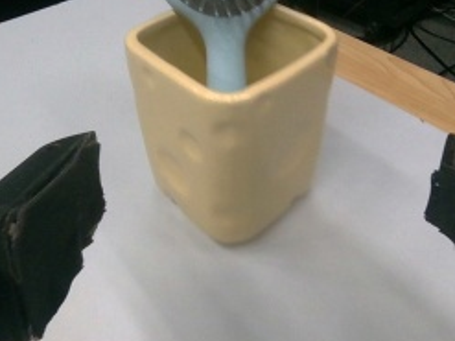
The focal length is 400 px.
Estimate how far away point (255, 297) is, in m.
0.210
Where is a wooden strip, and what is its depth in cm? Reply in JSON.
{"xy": [439, 100], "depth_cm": 35.9}
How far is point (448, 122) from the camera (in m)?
0.337
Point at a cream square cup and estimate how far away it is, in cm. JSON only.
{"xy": [233, 142], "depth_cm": 17.2}
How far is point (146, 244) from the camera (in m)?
0.235
